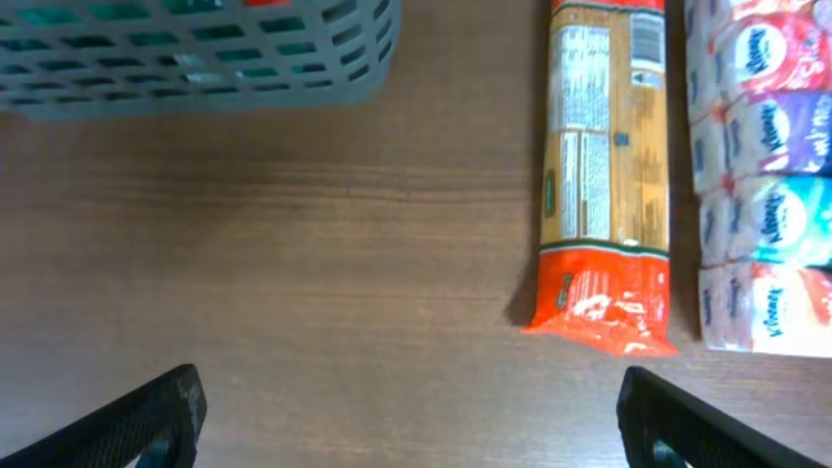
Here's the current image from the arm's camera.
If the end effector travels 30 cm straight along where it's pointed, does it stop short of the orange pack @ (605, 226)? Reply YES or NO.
NO
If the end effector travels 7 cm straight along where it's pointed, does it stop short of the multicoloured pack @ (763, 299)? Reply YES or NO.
YES
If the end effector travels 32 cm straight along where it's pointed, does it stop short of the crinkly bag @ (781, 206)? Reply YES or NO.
NO
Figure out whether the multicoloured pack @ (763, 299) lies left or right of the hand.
Right
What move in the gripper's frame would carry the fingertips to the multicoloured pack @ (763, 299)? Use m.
0.200 m to the right, 0.063 m down and 0.131 m forward
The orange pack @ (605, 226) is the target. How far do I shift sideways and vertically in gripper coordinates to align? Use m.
0.123 m to the right and 0.038 m down
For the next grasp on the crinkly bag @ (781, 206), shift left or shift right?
Right
